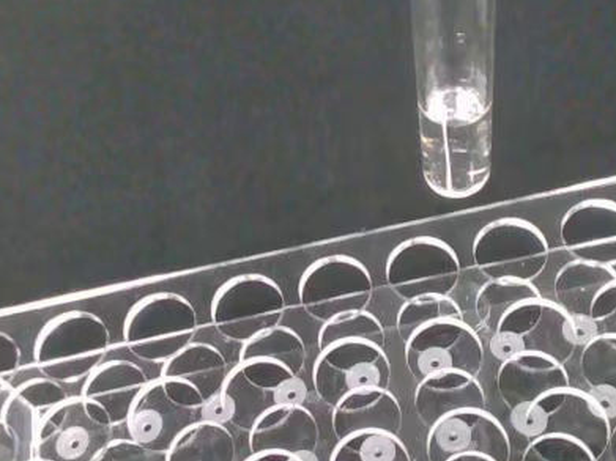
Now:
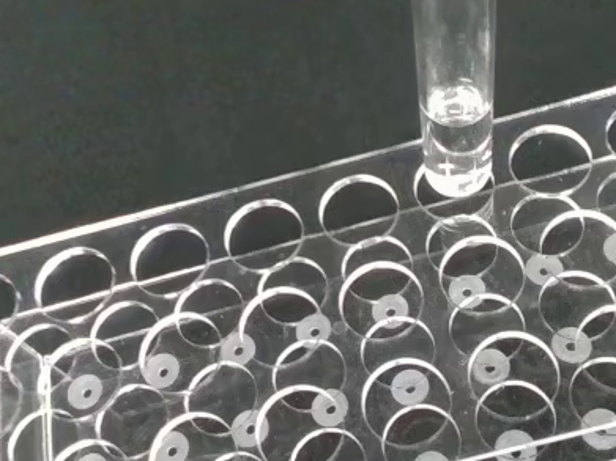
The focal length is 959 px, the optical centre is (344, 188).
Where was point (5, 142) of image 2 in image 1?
[10, 201]
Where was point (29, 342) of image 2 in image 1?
[24, 394]
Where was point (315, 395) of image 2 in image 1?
[287, 459]
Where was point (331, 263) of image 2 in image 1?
[309, 331]
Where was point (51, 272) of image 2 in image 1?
[50, 333]
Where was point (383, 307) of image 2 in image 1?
[356, 375]
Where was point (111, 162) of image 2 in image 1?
[108, 225]
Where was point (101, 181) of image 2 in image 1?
[98, 243]
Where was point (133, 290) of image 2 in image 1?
[124, 350]
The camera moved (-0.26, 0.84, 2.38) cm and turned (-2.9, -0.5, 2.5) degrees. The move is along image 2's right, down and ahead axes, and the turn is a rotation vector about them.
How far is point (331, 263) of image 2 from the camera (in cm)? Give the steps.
Same point in image 1: (309, 331)
Lens distortion: small
Corrected for the turn = (309, 331) rotated by (2.9, 0.5, -2.5) degrees = (323, 283)
Parallax in y = 283 - 263 = 20 px
Pixels from centre = 283 - 188 = 95 px
Depth = (focal length * move down - pixels from centre * move ahead) / parallax = (959 * 0.84 - 95 * 2.38) / 20 = (805.56 - 226.1) / 20 = 579.46 / 20 = 29.0 cm
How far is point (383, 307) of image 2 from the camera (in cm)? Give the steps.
Same point in image 1: (356, 375)
Lens distortion: small
Corrected for the turn = (356, 375) rotated by (2.9, 0.5, -2.5) degrees = (371, 324)
Parallax in y = 324 - 307 = 17 px
Pixels from centre = 324 - 188 = 136 px
Depth = (focal length * move down - pixels from centre * move ahead) / parallax = (959 * 0.84 - 136 * 2.38) / 17 = (805.56 - 323.68) / 17 = 481.88 / 17 = 28.3 cm
